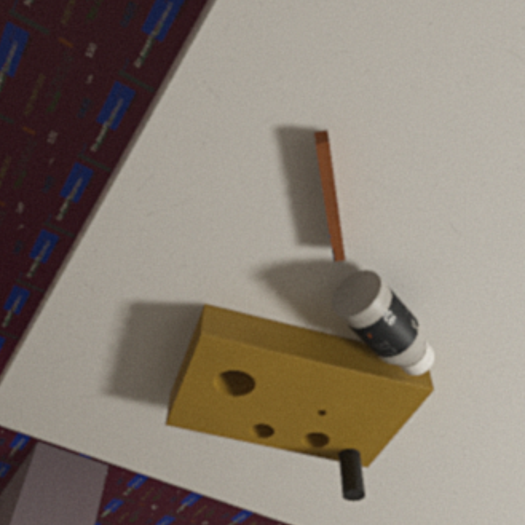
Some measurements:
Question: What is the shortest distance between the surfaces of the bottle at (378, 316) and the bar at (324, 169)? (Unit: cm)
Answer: around 2.8 centimeters

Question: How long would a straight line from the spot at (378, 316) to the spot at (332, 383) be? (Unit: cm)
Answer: around 9.3 centimeters

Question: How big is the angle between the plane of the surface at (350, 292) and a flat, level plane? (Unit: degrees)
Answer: around 90 degrees

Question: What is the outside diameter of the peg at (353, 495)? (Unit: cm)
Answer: around 2.1 centimeters

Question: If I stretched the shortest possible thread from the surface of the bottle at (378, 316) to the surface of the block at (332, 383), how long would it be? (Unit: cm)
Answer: around 0.5 centimeters

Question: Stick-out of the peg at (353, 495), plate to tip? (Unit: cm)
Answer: around 4.1 centimeters

